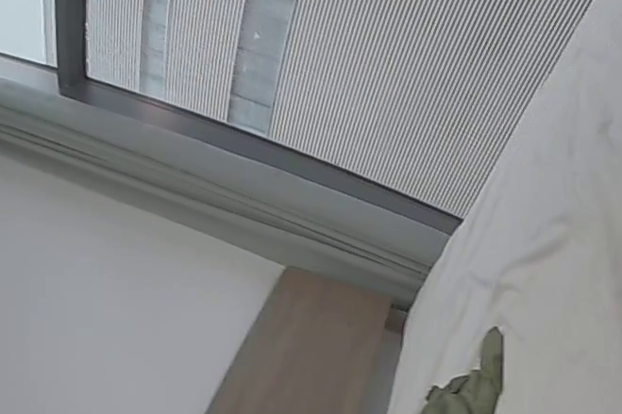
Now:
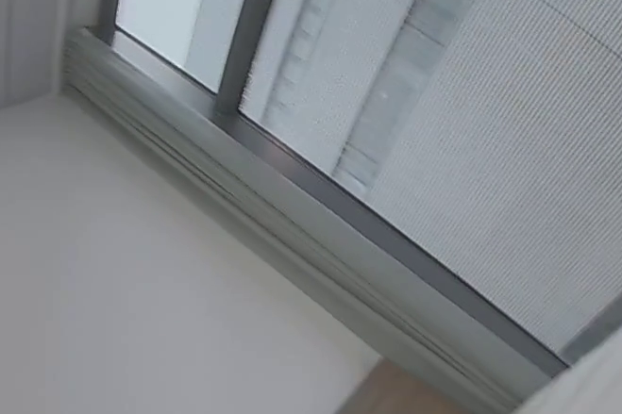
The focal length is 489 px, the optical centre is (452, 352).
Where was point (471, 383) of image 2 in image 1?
[382, 266]
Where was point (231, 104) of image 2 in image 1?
[76, 72]
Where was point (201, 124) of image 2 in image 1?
[53, 101]
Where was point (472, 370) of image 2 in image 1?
[377, 252]
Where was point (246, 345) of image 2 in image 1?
[152, 293]
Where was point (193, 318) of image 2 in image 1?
[95, 284]
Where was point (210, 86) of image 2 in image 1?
[51, 62]
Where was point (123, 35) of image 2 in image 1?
out of view
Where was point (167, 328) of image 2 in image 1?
[72, 301]
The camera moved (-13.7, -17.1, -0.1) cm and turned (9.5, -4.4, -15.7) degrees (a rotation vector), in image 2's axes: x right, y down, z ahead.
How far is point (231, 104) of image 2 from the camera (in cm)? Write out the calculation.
In image 1: (76, 72)
Lens distortion: too large to triangulate
Depth by eye ≈ 175.2 cm
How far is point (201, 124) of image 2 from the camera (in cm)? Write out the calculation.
In image 1: (53, 101)
Lens distortion: too large to triangulate
Depth by eye ≈ 161.0 cm
